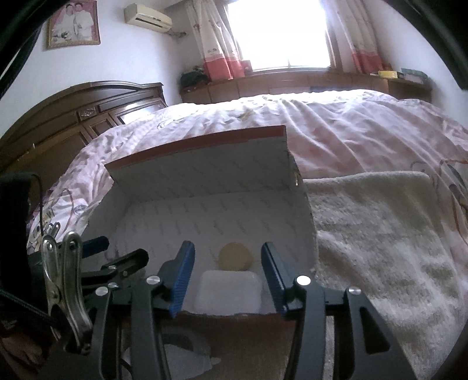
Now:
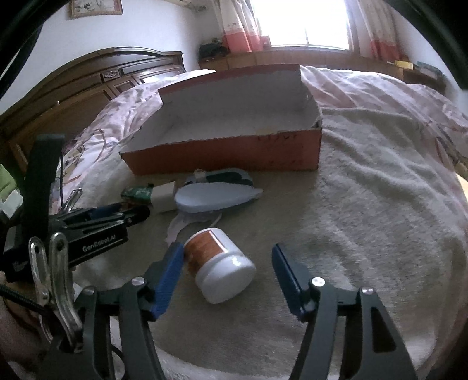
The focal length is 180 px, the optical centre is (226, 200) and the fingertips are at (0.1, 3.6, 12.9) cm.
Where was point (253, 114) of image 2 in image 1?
[224, 195]
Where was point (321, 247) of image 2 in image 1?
out of view
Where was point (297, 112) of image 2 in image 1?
[283, 192]
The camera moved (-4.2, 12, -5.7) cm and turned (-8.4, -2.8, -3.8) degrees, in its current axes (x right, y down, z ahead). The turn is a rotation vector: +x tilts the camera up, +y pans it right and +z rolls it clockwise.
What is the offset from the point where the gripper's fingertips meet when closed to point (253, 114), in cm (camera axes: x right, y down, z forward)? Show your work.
Same point in image 1: (224, 195)
Lens distortion: too large to triangulate
Depth by eye ≈ 29.4 cm
Right of the camera ≈ 4.9 cm
Down from the camera ≈ -15.4 cm
Offset = (right, down, depth) − fingertips = (4.9, -15.4, 29.4) − (0.1, 3.6, 12.9) = (4.8, -19.0, 16.5) cm
Between the fingers? no
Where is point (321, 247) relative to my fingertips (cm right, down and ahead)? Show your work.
Same point in image 1: out of view, so can't triangulate
Depth by eye ≈ 13.0 cm
Right of the camera ≈ 7.8 cm
Down from the camera ≈ 3.9 cm
Offset = (right, down, depth) − fingertips = (7.8, 3.9, 13.0) − (0.1, 3.6, 12.9) = (7.7, 0.3, 0.1) cm
Between the fingers? no
